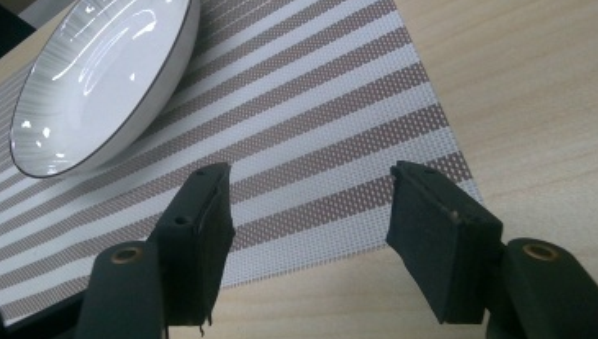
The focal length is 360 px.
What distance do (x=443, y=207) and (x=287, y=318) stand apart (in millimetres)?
91

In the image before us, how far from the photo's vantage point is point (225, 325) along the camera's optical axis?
0.505 feet

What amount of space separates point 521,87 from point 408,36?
0.174ft

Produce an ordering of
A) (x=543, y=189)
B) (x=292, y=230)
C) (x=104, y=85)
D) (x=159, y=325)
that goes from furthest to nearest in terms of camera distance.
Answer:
(x=104, y=85) → (x=292, y=230) → (x=543, y=189) → (x=159, y=325)

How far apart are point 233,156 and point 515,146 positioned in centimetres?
12.5

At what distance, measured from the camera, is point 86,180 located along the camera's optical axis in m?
0.24

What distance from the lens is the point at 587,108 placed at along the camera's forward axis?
12.2cm

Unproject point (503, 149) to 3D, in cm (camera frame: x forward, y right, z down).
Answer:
(12.9, 7.2, -0.7)

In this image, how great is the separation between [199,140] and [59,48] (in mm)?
188

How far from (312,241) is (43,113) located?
252 millimetres

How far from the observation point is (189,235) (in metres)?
0.07

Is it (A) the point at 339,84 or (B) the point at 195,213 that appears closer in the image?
(B) the point at 195,213

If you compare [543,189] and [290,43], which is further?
[290,43]

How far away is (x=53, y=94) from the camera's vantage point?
27.9 cm

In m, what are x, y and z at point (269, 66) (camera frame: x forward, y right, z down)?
(0.199, -0.017, -0.058)

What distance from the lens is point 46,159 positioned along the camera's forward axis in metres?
0.24

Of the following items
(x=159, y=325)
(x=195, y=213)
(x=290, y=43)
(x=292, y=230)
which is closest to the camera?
(x=159, y=325)

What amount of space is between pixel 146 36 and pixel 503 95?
0.812ft

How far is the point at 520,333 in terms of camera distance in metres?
0.07

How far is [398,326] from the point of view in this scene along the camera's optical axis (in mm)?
124

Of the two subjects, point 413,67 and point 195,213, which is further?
point 413,67

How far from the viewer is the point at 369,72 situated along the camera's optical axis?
0.17 m

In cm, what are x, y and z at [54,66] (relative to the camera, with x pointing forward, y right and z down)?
(28.6, -20.6, -8.7)
